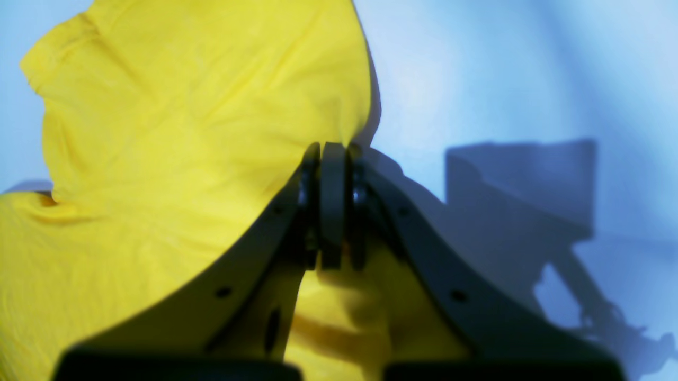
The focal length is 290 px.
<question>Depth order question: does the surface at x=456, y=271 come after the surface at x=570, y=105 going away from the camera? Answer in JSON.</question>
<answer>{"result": false}</answer>
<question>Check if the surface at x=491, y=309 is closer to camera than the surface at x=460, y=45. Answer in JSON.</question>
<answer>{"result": true}</answer>
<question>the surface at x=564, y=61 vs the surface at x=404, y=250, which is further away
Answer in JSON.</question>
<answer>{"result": "surface at x=564, y=61"}</answer>
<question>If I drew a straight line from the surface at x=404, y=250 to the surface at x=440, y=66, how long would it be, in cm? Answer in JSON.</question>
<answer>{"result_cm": 10.3}</answer>
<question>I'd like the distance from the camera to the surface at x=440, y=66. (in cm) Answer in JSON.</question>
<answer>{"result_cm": 13.6}</answer>
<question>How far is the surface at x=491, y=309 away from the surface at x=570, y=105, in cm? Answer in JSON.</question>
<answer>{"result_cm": 11.3}</answer>
